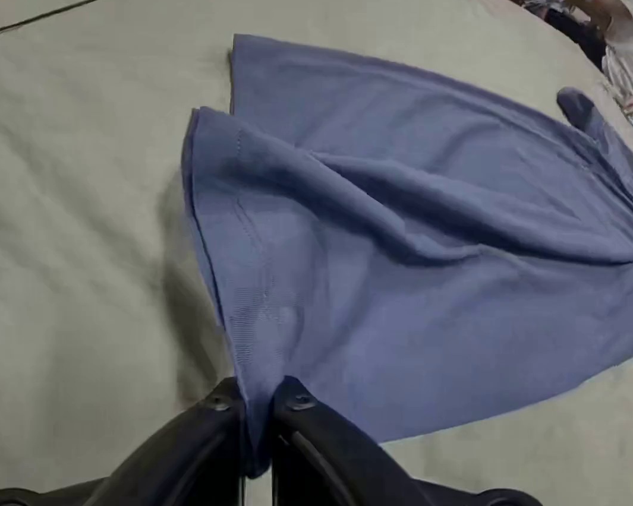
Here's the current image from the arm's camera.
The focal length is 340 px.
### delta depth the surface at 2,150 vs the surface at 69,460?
4.8 centimetres behind.

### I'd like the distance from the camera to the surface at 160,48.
Approximately 23.9 centimetres.

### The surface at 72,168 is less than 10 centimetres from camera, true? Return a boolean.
False

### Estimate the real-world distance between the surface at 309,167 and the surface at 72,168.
approx 15.0 centimetres

